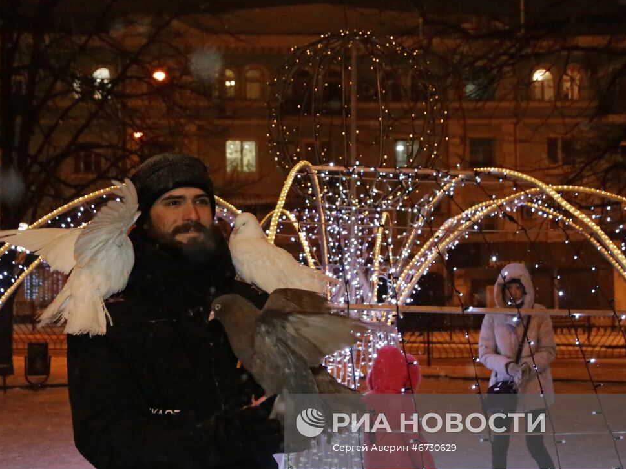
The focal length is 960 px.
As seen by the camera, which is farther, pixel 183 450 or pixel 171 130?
pixel 171 130

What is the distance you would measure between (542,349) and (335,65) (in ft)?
10.4

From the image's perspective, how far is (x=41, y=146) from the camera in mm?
16726

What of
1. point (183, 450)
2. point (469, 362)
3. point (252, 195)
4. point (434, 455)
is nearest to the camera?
point (183, 450)

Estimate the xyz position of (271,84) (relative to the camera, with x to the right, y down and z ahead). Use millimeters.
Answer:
(-327, -1170, 7460)

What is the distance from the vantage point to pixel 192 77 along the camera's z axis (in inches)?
708

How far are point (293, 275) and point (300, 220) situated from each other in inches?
347

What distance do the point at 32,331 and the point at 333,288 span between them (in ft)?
54.6

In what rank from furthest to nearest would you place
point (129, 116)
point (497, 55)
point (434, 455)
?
point (129, 116) > point (497, 55) > point (434, 455)

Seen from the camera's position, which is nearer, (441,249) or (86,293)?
(86,293)

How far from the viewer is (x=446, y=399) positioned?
1188 cm

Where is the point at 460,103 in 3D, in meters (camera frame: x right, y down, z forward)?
(1.82, -1.62, 11.91)

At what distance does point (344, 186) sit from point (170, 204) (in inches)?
234

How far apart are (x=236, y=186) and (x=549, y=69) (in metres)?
10.5

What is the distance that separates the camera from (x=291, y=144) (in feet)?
25.6

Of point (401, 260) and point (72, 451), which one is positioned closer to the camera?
point (401, 260)

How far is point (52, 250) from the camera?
2.70 metres

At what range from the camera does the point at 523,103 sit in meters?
22.0

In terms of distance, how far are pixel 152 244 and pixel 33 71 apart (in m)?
14.7

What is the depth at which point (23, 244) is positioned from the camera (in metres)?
2.73

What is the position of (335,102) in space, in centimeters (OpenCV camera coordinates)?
(21, -124, 900)

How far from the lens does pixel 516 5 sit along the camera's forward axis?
13.5 meters

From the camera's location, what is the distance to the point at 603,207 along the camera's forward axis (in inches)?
422
